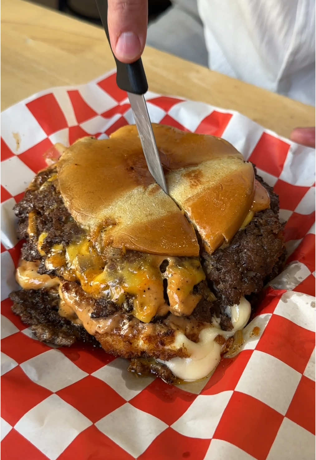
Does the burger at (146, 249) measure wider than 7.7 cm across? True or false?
True

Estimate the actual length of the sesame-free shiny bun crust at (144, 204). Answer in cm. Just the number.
10.7

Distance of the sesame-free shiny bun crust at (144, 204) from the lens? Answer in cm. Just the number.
30.3

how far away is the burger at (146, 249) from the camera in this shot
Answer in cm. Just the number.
28.9

